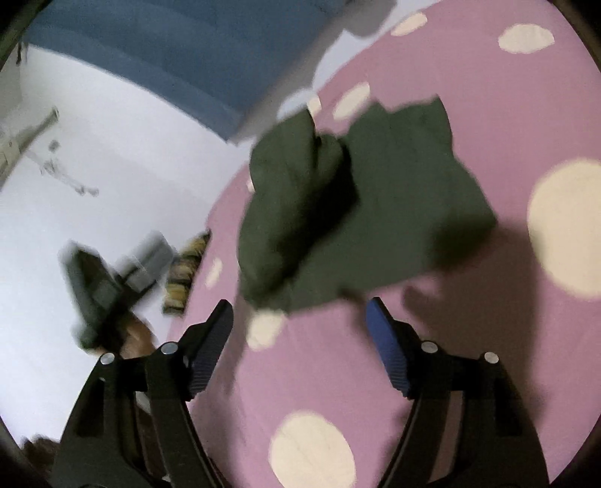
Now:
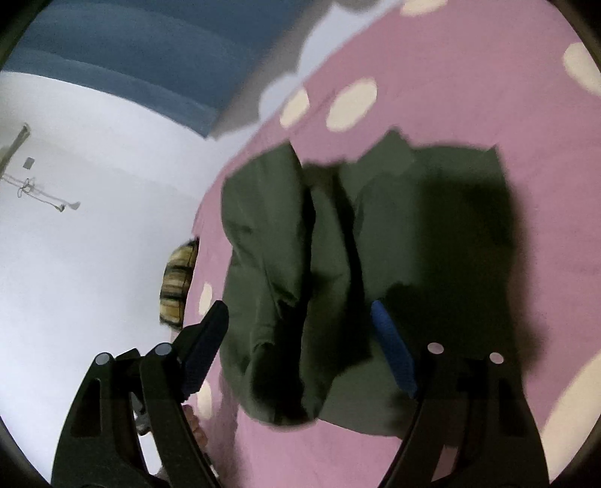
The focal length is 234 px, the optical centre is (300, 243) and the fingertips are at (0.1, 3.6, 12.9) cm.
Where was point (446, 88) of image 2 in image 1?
[416, 78]
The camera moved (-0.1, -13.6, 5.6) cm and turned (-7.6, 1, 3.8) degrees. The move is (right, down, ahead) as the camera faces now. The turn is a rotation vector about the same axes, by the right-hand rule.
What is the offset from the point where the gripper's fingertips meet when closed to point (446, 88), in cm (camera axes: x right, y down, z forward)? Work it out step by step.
Same point in image 1: (416, 78)
Lens distortion: too large to triangulate
Depth ~ 17.3 cm
Right of the camera ~ 15.7 cm
Down from the camera ~ -16.8 cm
From the fingertips = (right, down, depth) - fingertips = (15.7, -16.8, 17.3) - (0.1, 3.6, 12.9) = (15.6, -20.4, 4.4) cm
Would closing now pinch that exact spot? no
